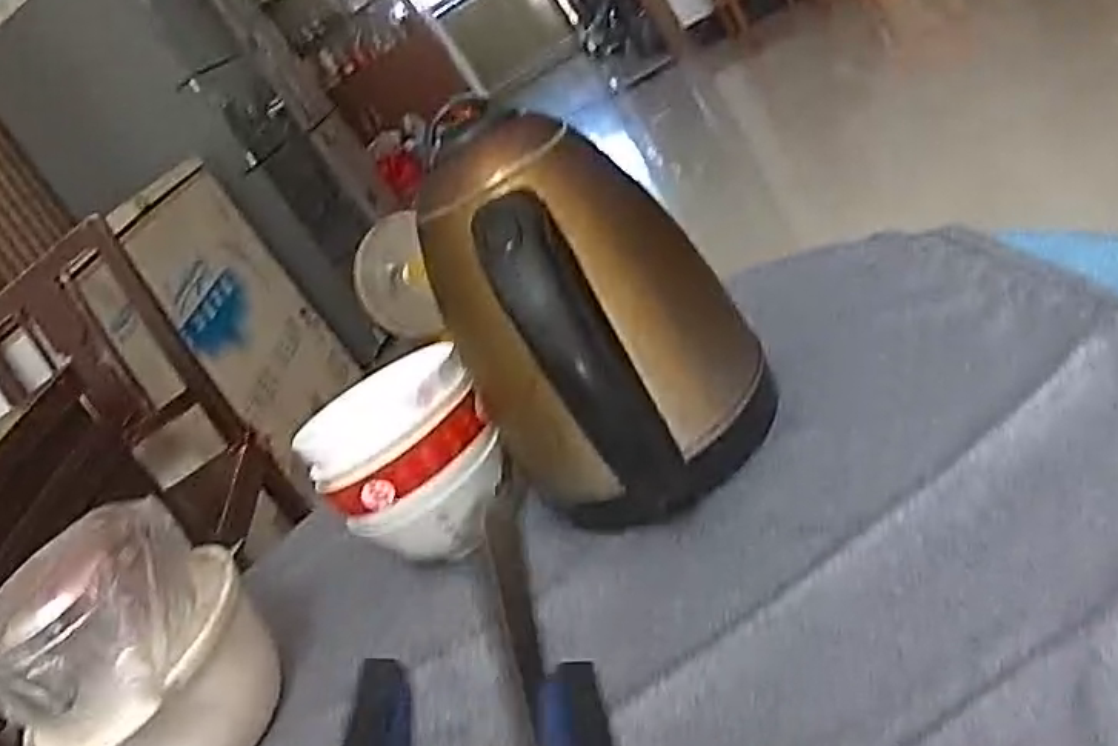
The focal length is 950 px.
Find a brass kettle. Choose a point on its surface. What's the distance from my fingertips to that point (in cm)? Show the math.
Where the fingertips would meet: pixel (472, 699), depth ≈ 12.9 cm
Brass kettle: pixel (615, 363), depth ≈ 39.9 cm
Forward = object depth - fingertip depth = 39.9 - 12.9 = 27.0 cm
Right of the fingertips ≈ 6.3 cm
Down from the fingertips ≈ -6.8 cm
Straight-line distance = √(forward² + right² + down²) = √(27.0² + 6.3² + (-6.8)²) = 28.5 cm
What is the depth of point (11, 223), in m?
2.590
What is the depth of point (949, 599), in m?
0.335
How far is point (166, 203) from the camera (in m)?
2.201
